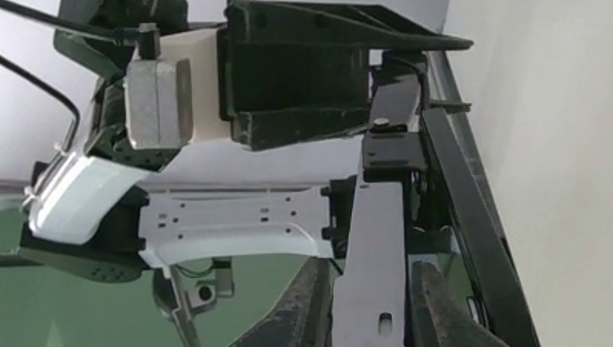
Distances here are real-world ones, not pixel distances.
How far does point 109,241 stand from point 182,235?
0.230 feet

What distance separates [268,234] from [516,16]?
31.7 cm

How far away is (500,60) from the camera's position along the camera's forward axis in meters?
0.61

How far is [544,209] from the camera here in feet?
1.64

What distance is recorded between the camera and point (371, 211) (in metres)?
0.17

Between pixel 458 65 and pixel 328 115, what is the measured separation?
0.42 meters

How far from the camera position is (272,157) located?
3.304ft

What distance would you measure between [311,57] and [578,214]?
8.54 inches

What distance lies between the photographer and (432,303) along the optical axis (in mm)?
109

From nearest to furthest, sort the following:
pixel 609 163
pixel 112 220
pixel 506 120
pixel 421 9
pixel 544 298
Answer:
pixel 609 163 → pixel 544 298 → pixel 506 120 → pixel 112 220 → pixel 421 9

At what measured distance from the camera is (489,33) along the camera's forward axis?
640 mm

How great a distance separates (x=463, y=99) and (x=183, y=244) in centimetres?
33.9

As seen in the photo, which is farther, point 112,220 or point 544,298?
point 112,220

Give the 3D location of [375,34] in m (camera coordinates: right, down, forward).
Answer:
(0.037, -0.074, 0.351)

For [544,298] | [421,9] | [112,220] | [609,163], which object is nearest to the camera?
[609,163]

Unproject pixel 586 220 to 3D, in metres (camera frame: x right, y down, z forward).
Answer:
(0.190, 0.032, 0.429)

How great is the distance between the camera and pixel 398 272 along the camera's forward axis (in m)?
0.14

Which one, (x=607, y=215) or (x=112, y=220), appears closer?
(x=607, y=215)

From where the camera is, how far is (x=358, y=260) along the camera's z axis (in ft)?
0.47

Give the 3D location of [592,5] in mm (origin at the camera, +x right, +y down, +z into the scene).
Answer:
(190, -112, 424)

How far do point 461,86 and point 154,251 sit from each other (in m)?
0.38

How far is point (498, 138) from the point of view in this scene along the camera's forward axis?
0.61 metres

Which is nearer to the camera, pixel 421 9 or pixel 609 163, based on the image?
pixel 609 163
